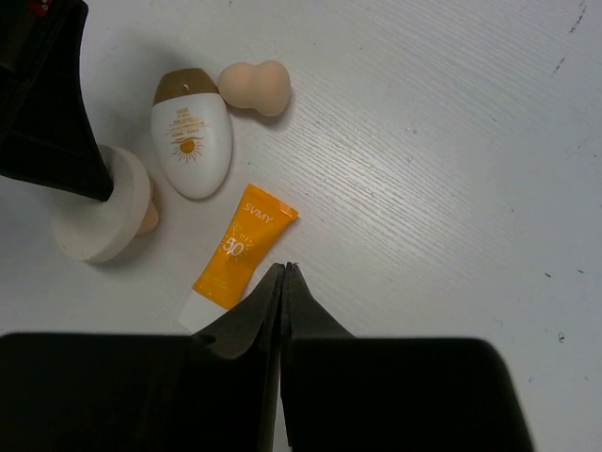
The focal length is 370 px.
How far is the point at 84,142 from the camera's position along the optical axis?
8.75 inches

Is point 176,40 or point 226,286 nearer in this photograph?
point 226,286

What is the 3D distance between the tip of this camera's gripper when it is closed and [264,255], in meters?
0.135

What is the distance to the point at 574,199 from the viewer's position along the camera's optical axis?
262 millimetres

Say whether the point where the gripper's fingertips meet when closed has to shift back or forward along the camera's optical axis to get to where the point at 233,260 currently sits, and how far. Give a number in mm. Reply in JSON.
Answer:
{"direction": "forward", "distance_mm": 114}

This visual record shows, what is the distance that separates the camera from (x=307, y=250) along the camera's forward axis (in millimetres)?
281

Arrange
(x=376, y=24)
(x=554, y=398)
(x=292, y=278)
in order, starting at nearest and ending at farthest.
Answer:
(x=292, y=278) → (x=554, y=398) → (x=376, y=24)

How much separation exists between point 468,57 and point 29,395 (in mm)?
325

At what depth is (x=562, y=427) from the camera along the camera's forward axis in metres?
0.250

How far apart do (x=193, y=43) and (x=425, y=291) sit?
0.274m

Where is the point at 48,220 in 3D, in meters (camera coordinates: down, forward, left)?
(-0.009, 0.310, 0.215)

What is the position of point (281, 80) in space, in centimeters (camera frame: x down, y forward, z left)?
(-10.8, 26.3, 1.4)

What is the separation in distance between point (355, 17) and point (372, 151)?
0.111 metres

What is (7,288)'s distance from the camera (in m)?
0.310

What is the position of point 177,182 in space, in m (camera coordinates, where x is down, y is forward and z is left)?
(-0.038, 0.280, 0.095)

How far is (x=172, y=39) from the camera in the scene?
31.0 cm

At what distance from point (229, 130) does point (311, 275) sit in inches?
5.03

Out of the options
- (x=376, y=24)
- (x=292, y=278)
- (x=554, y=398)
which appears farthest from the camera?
(x=376, y=24)

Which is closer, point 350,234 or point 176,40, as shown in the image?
point 350,234

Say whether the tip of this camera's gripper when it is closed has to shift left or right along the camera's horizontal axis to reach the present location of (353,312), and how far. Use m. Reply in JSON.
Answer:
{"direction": "right", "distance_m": 0.045}

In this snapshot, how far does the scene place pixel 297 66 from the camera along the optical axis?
29.4 cm

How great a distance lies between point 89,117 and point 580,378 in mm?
429

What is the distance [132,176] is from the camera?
0.818ft

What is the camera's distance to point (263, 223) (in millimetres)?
269

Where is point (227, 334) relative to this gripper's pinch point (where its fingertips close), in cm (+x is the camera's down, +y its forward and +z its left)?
(0.5, -7.2, 0.9)

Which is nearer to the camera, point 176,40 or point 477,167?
point 477,167

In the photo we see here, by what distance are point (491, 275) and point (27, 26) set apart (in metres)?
0.308
